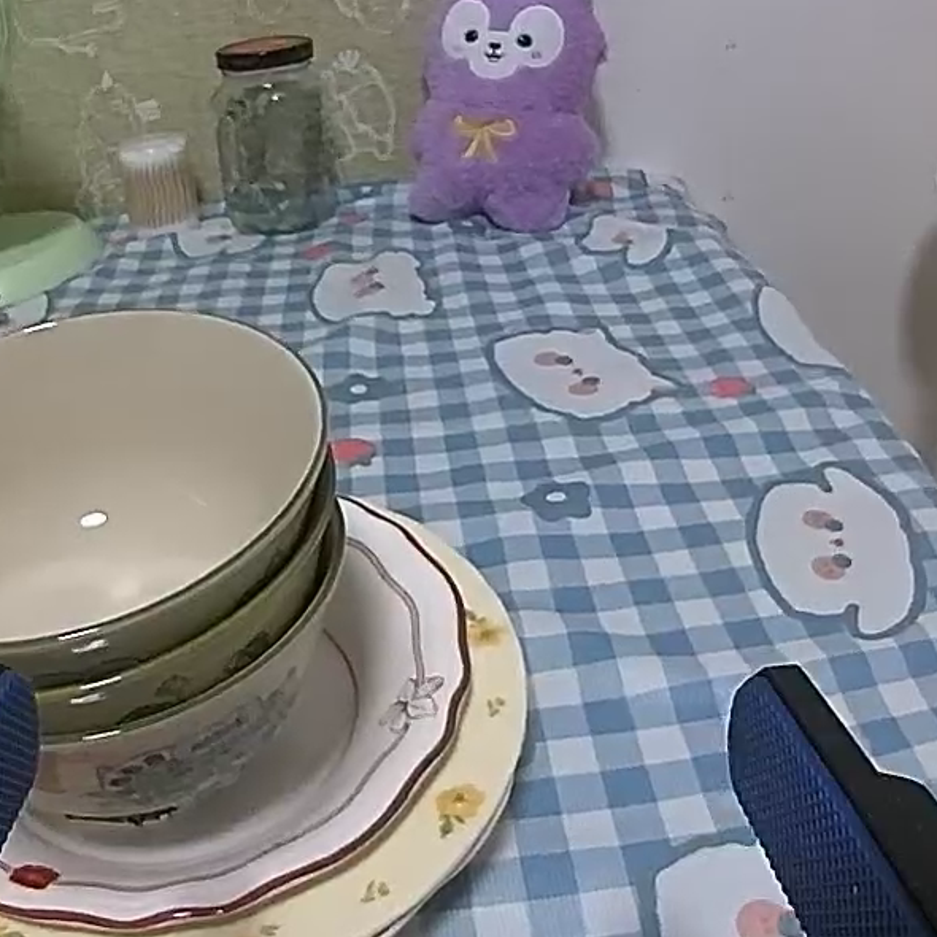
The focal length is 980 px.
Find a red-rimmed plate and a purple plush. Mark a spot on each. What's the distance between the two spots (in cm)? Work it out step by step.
Red-rimmed plate: pixel (405, 672), depth ~ 26.4 cm
Purple plush: pixel (508, 92), depth ~ 65.8 cm
Gap across the image ~ 30.7 cm
Depth gap = 65.8 - 26.4 = 39.4 cm
Straight-line distance = sqrt(gap across the image**2 + depth gap**2) = sqrt(30.7**2 + 39.4**2) = 49.9 cm
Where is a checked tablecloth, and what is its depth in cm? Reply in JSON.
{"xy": [643, 513], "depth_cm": 39.3}
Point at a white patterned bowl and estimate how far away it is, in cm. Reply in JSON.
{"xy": [183, 744], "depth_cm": 19.3}
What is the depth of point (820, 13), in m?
0.729
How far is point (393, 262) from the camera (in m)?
0.644
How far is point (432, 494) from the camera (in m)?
0.416
